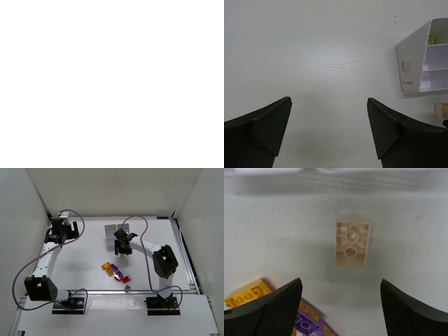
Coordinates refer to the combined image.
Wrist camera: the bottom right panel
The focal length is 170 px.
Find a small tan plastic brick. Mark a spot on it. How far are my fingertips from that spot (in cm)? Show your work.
Where the fingertips would meet: pixel (340, 283), depth ≈ 14.9 cm
Small tan plastic brick: pixel (350, 245), depth ≈ 16.5 cm
Ahead = object depth − fingertip depth = 16.5 − 14.9 = 1.6 cm
Right of the fingertips ≈ 0.9 cm
Down from the fingertips ≈ -3.4 cm
Straight-line distance = √(ahead² + right² + down²) = √(1.6² + 0.9² + (-3.4)²) = 3.9 cm
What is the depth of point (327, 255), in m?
0.195
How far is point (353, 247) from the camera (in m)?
0.165
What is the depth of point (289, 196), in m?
0.167
